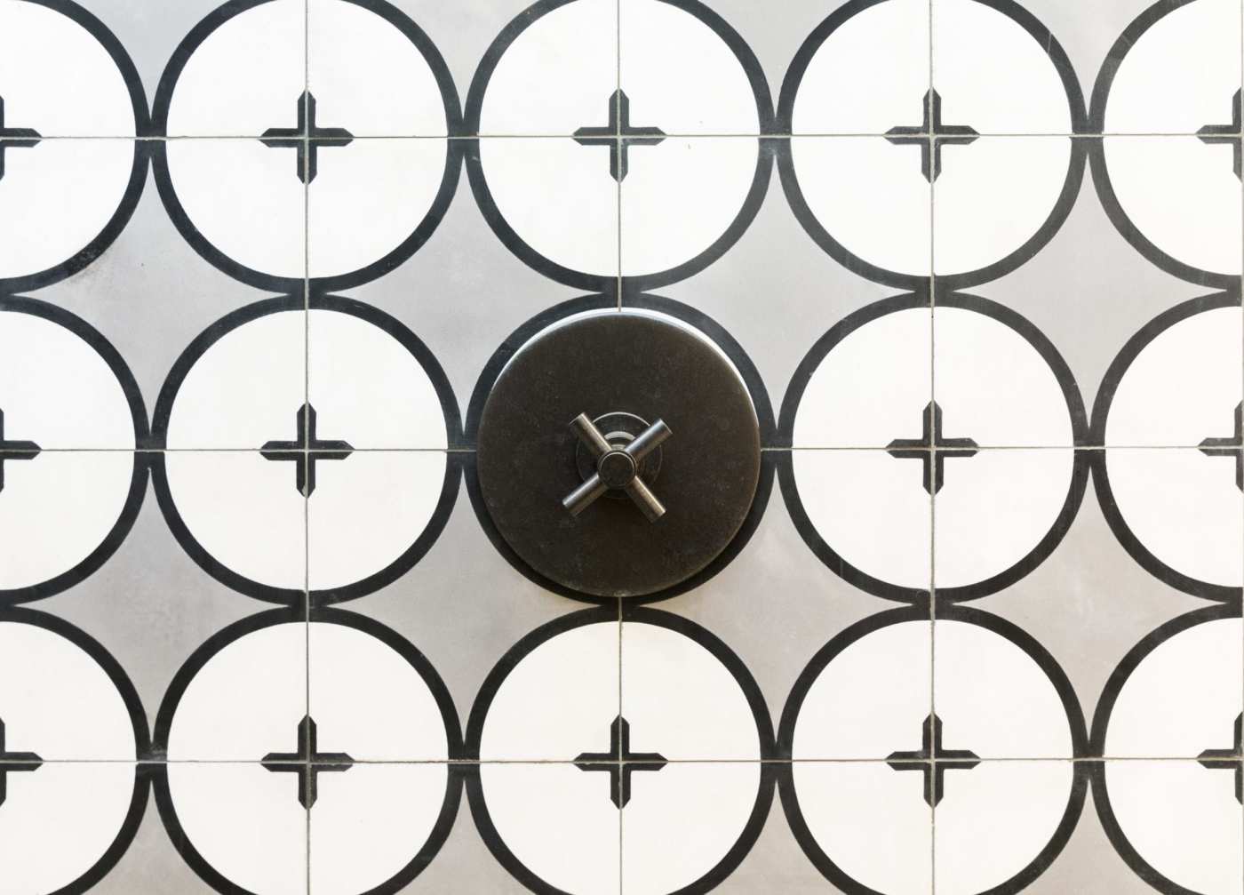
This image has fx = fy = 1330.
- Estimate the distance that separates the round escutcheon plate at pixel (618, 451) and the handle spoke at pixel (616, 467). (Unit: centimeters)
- I'd say 1cm.
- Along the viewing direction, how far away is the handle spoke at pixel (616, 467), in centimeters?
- It's 79cm away.
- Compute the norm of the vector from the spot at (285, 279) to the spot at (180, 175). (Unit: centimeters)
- It comes to 9cm.
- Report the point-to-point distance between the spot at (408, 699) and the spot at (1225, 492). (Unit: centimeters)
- Roughly 53cm.
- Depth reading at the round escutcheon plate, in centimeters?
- It's about 79cm away.
